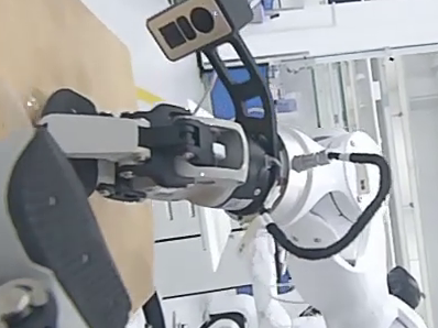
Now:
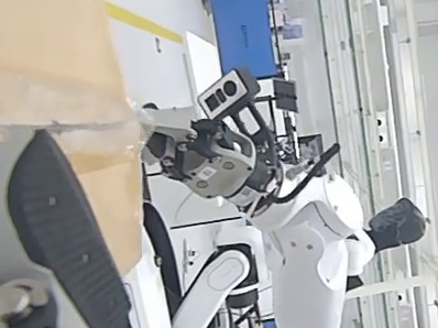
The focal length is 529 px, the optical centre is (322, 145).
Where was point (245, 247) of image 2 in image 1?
[239, 316]
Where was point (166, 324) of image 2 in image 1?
out of view
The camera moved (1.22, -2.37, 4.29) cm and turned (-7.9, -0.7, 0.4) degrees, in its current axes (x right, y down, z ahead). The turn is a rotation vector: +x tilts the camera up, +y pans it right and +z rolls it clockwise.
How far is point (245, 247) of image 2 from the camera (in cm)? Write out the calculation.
Match in image 1: (239, 316)
Lens distortion: small
With the camera's turn undone = (239, 316) rotated by (7.9, 0.7, -0.4) degrees = (249, 239)
Shift in y = 239 − 247 = -8 px, too small to triangulate
Depth ≈ 212.3 cm
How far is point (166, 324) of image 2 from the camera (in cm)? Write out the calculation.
Match in image 1: out of view, so can't triangulate
Depth ≈ 206.2 cm
